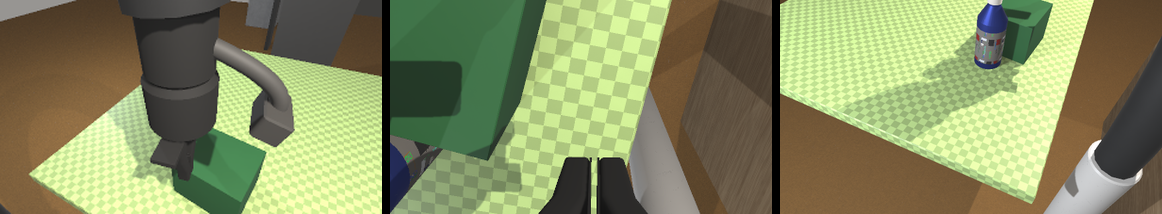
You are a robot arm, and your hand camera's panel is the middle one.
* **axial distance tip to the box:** 8.9 cm
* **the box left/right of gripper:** Left
